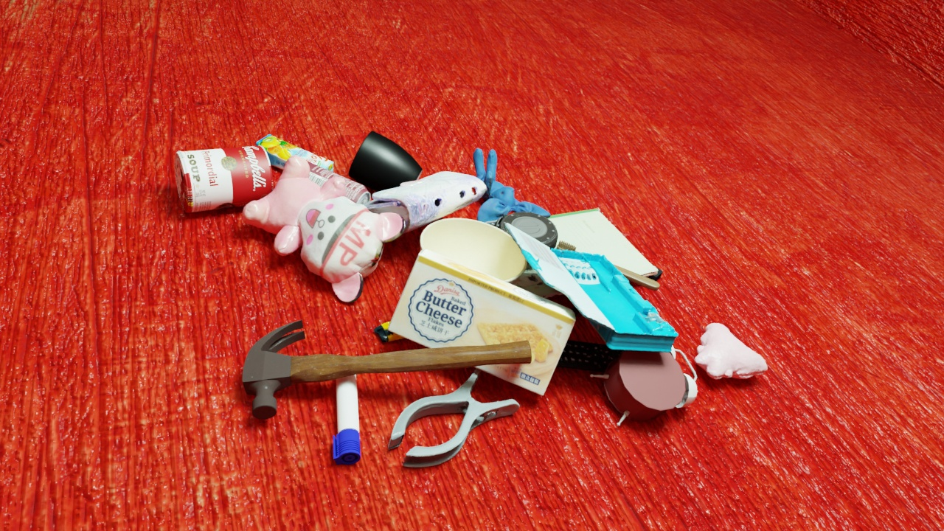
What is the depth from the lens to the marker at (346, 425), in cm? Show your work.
Opposite edges: (346, 376), (346, 464)
Real size across the line of sight ≈ 9.8 cm
Size in pixels = 464 − 376 = 88 px
Focal length ≈ 680 px
Depth = focal length × real size / size in pixels = 680 × 9.8 / 88 = 75.7 cm
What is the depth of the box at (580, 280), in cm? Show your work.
Opposite edges: (514, 224), (639, 351)
Real size across the line of sight ≈ 23.6 cm
Size in pixels = √((639 − 514)² + (351 − 224)²) = 178 px
Depth = focal length × real size / size in pixels = 680 × 23.6 / 178 = 90.2 cm
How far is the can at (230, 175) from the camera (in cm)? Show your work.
Opposite edges: (176, 181), (272, 173)
Real size across the line of sight ≈ 13.9 cm
Size in pixels = √((272 − 176)² + (181 − 173)²) = 96 px
Depth = focal length × real size / size in pixels = 680 × 13.9 / 96 = 98.5 cm
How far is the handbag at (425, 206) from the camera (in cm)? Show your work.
Opposite edges: (374, 212), (477, 177)
Real size across the line of sight ≈ 16.0 cm
Size in pixels = √((477 − 374)² + (212 − 177)²) = 109 px
Depth = focal length × real size / size in pixels = 680 × 16.0 / 109 = 99.8 cm
